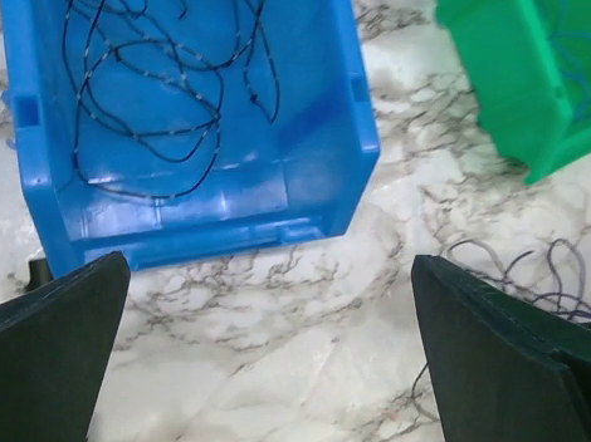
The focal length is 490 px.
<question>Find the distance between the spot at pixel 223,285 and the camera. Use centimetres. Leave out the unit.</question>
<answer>31</answer>
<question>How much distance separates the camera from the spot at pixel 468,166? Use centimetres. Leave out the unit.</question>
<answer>38</answer>
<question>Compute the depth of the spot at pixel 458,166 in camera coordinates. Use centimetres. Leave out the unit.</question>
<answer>38</answer>
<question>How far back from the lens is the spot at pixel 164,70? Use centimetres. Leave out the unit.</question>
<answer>31</answer>
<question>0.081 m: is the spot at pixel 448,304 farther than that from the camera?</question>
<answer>Yep.</answer>
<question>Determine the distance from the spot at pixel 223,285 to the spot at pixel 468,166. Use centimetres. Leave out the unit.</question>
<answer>21</answer>
